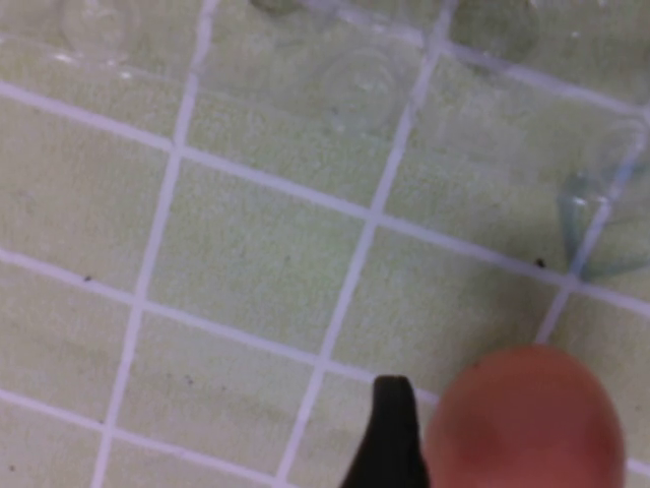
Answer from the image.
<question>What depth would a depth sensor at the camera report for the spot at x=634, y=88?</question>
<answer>It's about 13.6 centimeters away.</answer>
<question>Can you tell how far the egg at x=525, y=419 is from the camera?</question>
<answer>I'd say 12.3 centimeters.</answer>
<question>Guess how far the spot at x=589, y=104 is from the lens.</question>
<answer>Somewhere near 13.8 centimeters.</answer>
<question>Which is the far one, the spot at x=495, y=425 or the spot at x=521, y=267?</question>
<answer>The spot at x=521, y=267, by depth.</answer>
